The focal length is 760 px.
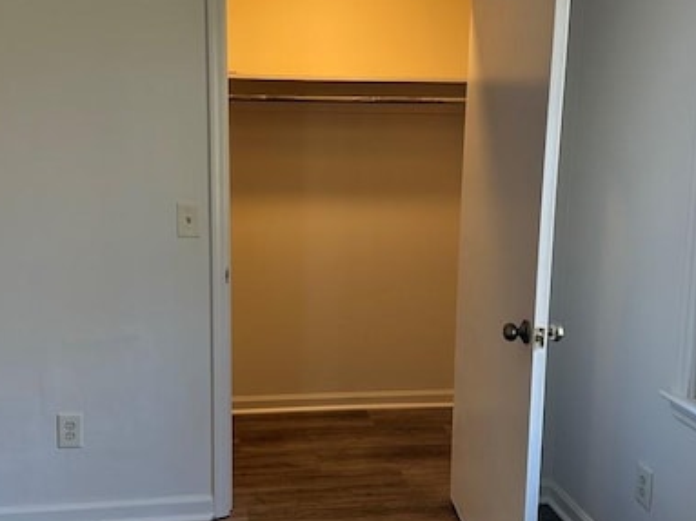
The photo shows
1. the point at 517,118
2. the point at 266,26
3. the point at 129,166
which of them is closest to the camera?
the point at 517,118

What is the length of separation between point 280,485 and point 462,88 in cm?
198

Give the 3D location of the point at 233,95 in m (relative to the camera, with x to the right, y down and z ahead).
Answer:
(-0.52, -0.75, 3.42)

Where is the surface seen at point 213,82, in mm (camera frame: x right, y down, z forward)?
(-442, -585, 2477)

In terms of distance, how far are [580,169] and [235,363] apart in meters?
1.93

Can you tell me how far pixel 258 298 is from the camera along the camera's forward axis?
3710 millimetres

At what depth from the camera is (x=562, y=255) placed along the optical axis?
9.14ft

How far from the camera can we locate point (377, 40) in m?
3.55

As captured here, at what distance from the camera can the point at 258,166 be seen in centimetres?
360

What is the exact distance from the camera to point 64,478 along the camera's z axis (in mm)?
2628

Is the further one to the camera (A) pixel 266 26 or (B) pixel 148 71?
(A) pixel 266 26

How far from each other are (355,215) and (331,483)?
51.4 inches

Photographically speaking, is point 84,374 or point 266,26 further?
point 266,26

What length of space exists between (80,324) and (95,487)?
594mm

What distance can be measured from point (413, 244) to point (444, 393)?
798mm

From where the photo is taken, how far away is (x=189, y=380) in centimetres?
264

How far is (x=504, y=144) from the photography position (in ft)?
7.28

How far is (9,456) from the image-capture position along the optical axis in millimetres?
2587

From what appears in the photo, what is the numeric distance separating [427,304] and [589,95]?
1.51m

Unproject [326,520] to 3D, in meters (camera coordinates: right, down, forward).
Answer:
(-0.08, 0.94, 2.75)

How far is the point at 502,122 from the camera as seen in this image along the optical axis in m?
2.23

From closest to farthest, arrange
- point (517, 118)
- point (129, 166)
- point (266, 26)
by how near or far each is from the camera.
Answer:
point (517, 118) → point (129, 166) → point (266, 26)

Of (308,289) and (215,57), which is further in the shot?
(308,289)
